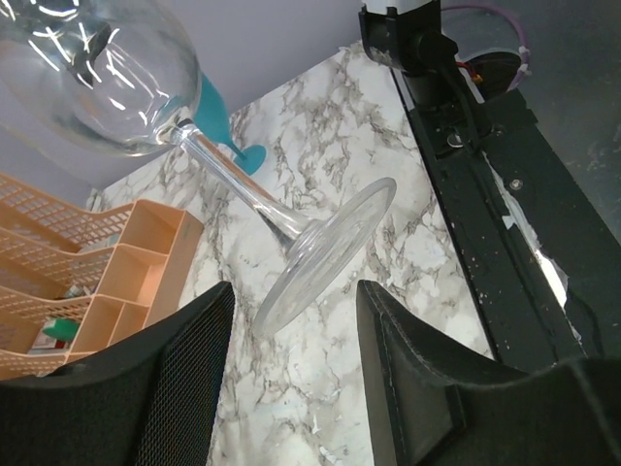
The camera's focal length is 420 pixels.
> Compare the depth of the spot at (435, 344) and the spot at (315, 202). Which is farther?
The spot at (315, 202) lies farther out.
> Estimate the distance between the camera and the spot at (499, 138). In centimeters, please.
The camera is 46.7 cm from the spot at (499, 138).
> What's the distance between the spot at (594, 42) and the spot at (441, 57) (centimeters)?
roughly 18.3 cm
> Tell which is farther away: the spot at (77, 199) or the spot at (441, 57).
The spot at (77, 199), it's more distant.
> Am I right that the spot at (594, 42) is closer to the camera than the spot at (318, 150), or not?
Yes.
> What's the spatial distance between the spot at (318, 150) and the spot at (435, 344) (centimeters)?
Roughly 56.0 cm.
